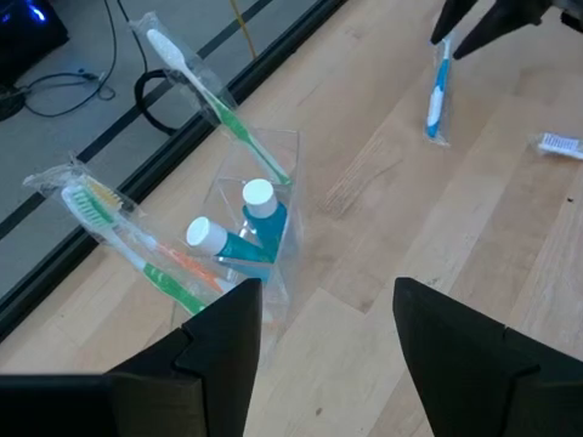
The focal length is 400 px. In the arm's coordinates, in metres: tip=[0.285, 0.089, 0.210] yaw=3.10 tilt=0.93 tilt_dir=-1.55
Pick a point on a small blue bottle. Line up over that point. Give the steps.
Small blue bottle: pixel (264, 210)
Spot straight below the gripper: (328, 407)
Offset right in the picture ≈ -0.039 m
Offset up in the picture ≈ 0.117 m
Picture right, in the arm's axes = (cos(yaw), sin(yaw)) = (cos(3.10), sin(3.10)) = (-0.999, 0.042)
Picture up, in the arm's axes = (-sin(yaw), cos(yaw)) = (-0.042, -0.999)
Move = offset right * picture right + offset up * picture up = -0.039 * (-0.999, 0.042) + 0.117 * (-0.042, -0.999) = (0.034, -0.119) m
Goal = tip + move = (0.285, 0.089) + (0.034, -0.119) = (0.319, -0.030) m
Length of the move = sqrt(0.034^2 + (-0.119)^2) = 0.124 m
Lined up before moving (within 0.02 m)? 0.124 >= 0.02, so no
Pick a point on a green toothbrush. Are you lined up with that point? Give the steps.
Green toothbrush: pixel (90, 213)
Spot straight below the gripper: (328, 407)
Offset right in the picture ≈ -0.113 m
Offset up in the picture ≈ 0.065 m
Picture right, in the arm's axes = (cos(yaw), sin(yaw)) = (cos(3.10), sin(3.10)) = (-0.999, 0.042)
Picture up, in the arm's axes = (-sin(yaw), cos(yaw)) = (-0.042, -0.999)
Move = offset right * picture right + offset up * picture up = -0.113 * (-0.999, 0.042) + 0.065 * (-0.042, -0.999) = (0.110, -0.070) m
Goal = tip + move = (0.285, 0.089) + (0.110, -0.070) = (0.395, 0.019) m
Length of the move = sqrt(0.110^2 + (-0.070)^2) = 0.130 m
Lined up (within 0.02 m)? 0.130 >= 0.02, so no
